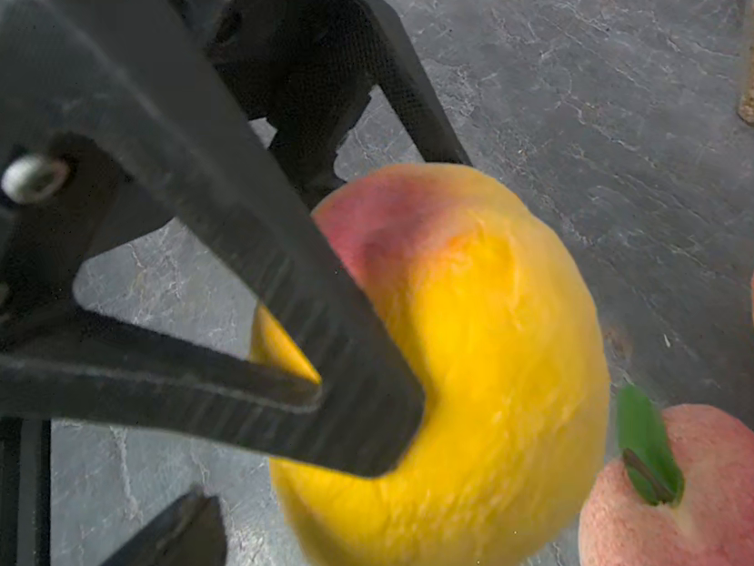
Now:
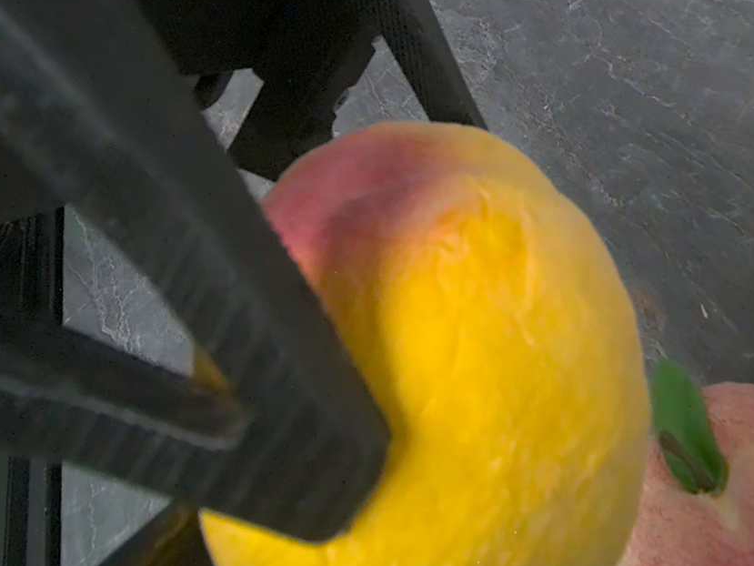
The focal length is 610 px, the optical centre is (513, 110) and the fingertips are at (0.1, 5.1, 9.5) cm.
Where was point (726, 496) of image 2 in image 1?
[681, 505]
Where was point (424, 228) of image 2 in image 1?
[438, 249]
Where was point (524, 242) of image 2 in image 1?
[511, 256]
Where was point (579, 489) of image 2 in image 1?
[558, 432]
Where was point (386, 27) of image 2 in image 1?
[384, 84]
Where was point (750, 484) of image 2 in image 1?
[702, 493]
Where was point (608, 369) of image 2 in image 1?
[576, 346]
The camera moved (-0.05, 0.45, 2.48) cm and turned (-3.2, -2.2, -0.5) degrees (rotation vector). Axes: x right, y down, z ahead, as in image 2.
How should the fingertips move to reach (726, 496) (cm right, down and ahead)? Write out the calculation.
Same point in image 1: (681, 505)
Lens distortion: small, but non-square pixels can throw off triangulation
Depth: about 17.6 cm
Right of the camera: about 6.2 cm
Down from the camera: about 10.4 cm
From the fingertips = (right, down, depth) - fingertips = (6.2, 10.4, 17.6) - (0.1, 5.1, 9.5) = (6.1, 5.3, 8.1) cm
Between the fingers? no
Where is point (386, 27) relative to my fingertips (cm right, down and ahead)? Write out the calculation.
Same point in image 1: (384, 84)
Lens distortion: small, but non-square pixels can throw off triangulation
Depth: about 14.3 cm
Right of the camera = (x - centre x) * depth / focal length = (386 - 513) * 14.3 / 610 = -3.0 cm
Down from the camera = (y - centre y) * depth / focal length = (27 - 110) * 14.3 / 610 = -1.9 cm
From the fingertips = (right, down, depth) - fingertips = (-3.0, -1.9, 14.3) - (0.1, 5.1, 9.5) = (-3.1, -7.0, 4.8) cm
Between the fingers? no
